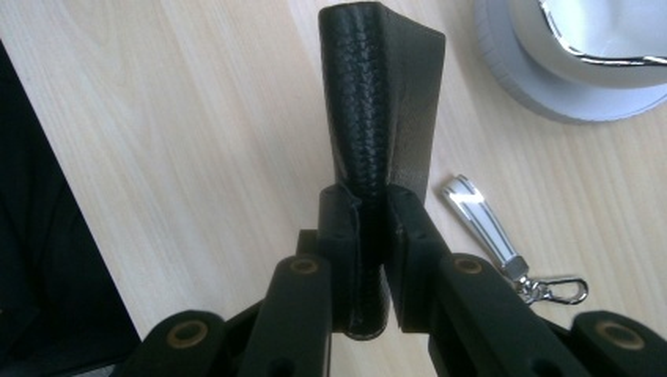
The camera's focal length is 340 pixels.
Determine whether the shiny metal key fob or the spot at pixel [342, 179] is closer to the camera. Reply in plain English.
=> Of the shiny metal key fob and the spot at pixel [342, 179], the shallower in depth is the spot at pixel [342, 179].
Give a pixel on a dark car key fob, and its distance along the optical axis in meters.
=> This photo doesn't show any dark car key fob.
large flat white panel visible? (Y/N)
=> N.
